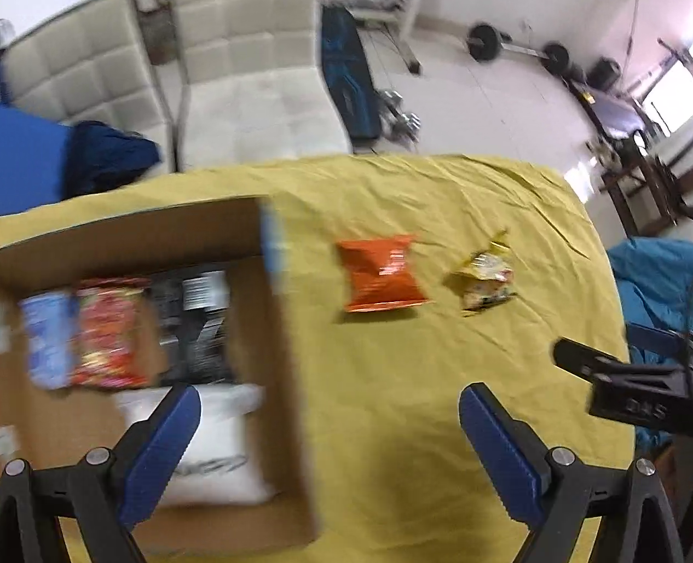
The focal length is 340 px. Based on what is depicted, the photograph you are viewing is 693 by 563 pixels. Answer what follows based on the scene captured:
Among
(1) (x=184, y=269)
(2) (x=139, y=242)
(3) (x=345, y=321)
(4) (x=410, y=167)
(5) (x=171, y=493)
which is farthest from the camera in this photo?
(4) (x=410, y=167)

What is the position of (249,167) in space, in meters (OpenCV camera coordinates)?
(-0.109, -0.131, 0.355)

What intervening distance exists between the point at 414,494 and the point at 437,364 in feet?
0.449

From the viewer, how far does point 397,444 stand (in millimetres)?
293

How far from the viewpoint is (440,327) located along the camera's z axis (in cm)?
33.6

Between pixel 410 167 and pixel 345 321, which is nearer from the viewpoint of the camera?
pixel 345 321

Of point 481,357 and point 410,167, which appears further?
point 410,167

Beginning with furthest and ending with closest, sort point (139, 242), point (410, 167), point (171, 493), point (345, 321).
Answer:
point (410, 167) → point (345, 321) → point (139, 242) → point (171, 493)

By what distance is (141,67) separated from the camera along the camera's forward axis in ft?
1.754

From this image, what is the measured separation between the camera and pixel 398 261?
319 mm

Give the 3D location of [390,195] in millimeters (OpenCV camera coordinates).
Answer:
(50, -98, 370)

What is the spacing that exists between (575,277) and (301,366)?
37.9 centimetres

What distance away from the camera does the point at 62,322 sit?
0.233 m

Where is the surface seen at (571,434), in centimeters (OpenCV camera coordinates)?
(28.4, 18.7, 31.4)

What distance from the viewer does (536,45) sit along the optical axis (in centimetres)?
169.6

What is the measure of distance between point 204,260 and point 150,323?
0.083 meters

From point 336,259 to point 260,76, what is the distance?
74.4 cm

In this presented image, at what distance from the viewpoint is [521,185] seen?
41.8 centimetres

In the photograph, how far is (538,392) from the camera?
0.328m

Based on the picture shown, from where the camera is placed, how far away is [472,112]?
4.717 feet

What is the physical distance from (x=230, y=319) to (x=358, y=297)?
122mm

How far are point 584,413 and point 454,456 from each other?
7.77 inches

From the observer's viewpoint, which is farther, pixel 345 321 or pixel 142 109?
pixel 142 109
